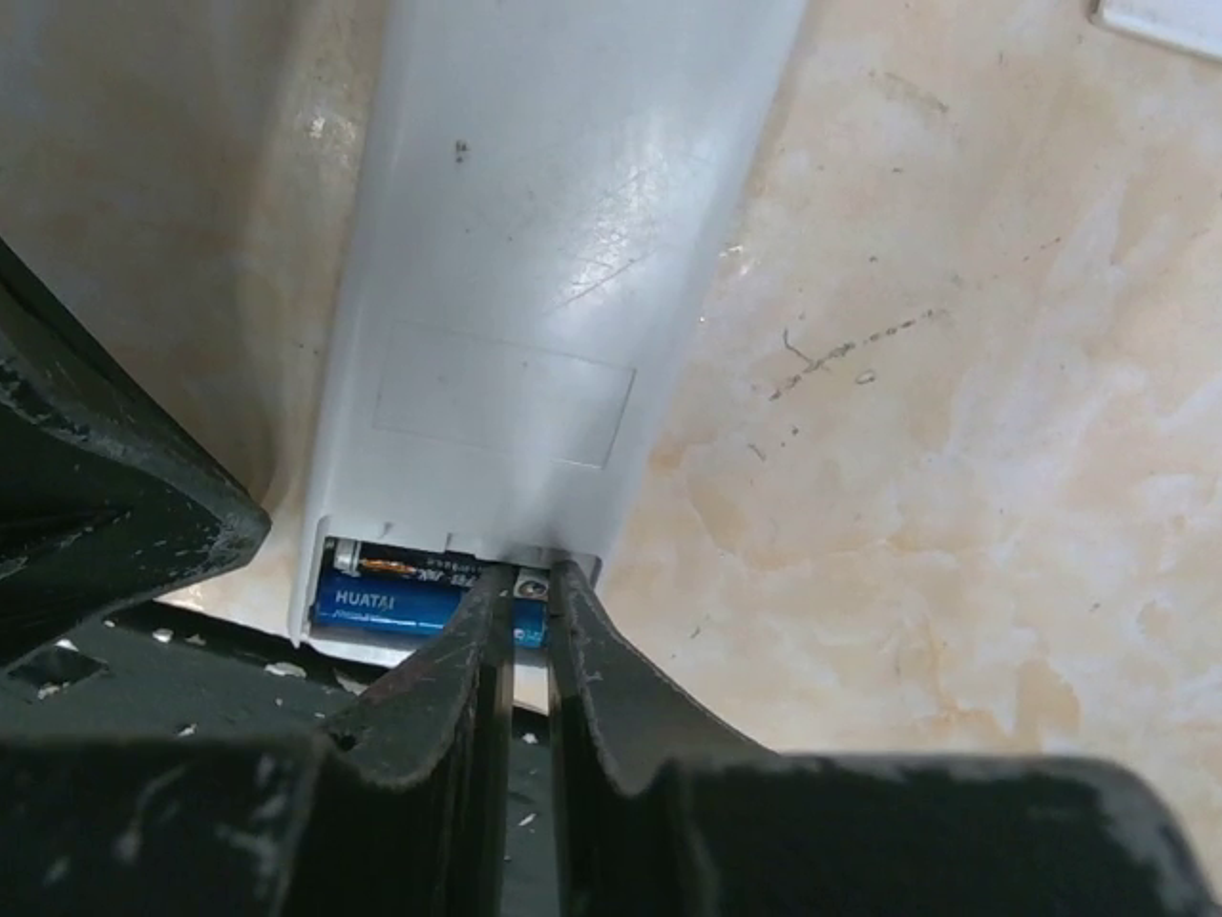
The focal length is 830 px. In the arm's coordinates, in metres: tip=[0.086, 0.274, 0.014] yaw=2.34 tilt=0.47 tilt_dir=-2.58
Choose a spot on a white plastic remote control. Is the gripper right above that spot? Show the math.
White plastic remote control: at (543, 287)
Going straight down, the gripper lands at: (523, 546)
Error right in the image: about 0.001 m
Error up in the image: about 0.054 m
Image right, in the arm's axes = (cos(yaw), sin(yaw)) = (cos(2.34), sin(2.34)) = (-0.696, 0.718)
Image up, in the arm's axes = (-sin(yaw), cos(yaw)) = (-0.718, -0.696)
Move = error right * image right + error up * image up = 0.001 * (-0.696, 0.718) + 0.054 * (-0.718, -0.696) = (-0.039, -0.037) m
New position = tip + move = (0.086, 0.274) + (-0.039, -0.037) = (0.047, 0.237) m
Distance to move = sqrt((-0.039)^2 + (-0.037)^2) = 0.054 m
Lined up (within 0.02 m)? 0.054 >= 0.02, so no
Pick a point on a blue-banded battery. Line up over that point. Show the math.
Blue-banded battery: at (398, 608)
Going straight down, the gripper lands at: (523, 546)
Error right in the image: about -0.023 m
Error up in the image: about -0.003 m
Image right, in the arm's axes = (cos(yaw), sin(yaw)) = (cos(2.34), sin(2.34)) = (-0.696, 0.718)
Image up, in the arm's axes = (-sin(yaw), cos(yaw)) = (-0.718, -0.696)
Move = error right * image right + error up * image up = -0.023 * (-0.696, 0.718) + (-0.003) * (-0.718, -0.696) = (0.018, -0.014) m
New position = tip + move = (0.086, 0.274) + (0.018, -0.014) = (0.104, 0.260) m
Distance to move = sqrt(0.018^2 + (-0.014)^2) = 0.023 m
Already lined up (within 0.02 m)? 0.023 >= 0.02, so no
